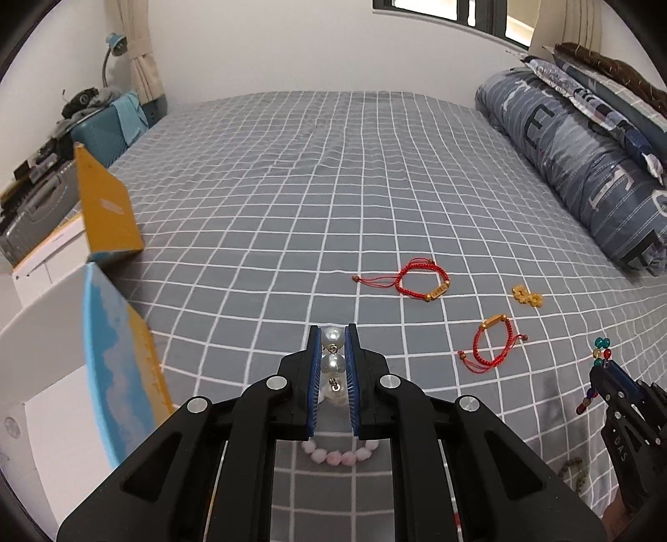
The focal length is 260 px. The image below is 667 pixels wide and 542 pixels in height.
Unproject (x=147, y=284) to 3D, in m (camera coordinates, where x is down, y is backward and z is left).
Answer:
(0.015, -0.289, 0.256)

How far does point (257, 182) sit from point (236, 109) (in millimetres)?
560

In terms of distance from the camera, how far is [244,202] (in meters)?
0.425

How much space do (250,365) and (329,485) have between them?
0.438 feet

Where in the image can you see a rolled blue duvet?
(584, 167)

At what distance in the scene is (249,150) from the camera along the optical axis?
592mm

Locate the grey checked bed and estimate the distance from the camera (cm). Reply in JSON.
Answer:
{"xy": [292, 188], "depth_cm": 45.6}

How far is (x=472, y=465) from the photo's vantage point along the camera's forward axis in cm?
4.0

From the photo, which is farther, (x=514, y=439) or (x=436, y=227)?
(x=436, y=227)

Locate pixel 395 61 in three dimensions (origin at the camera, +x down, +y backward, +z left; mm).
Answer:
(-836, -725, -249)

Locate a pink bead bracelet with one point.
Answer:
[342,457]

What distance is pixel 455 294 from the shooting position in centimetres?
28.6

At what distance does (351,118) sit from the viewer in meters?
0.715

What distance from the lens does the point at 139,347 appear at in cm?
18.7

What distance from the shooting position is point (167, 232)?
37.3 cm

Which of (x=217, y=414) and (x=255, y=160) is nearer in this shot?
(x=217, y=414)

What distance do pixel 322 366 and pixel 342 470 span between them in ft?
0.422

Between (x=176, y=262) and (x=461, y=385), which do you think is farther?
(x=176, y=262)

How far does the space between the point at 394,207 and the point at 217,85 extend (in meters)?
1.023

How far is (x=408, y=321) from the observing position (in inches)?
10.32
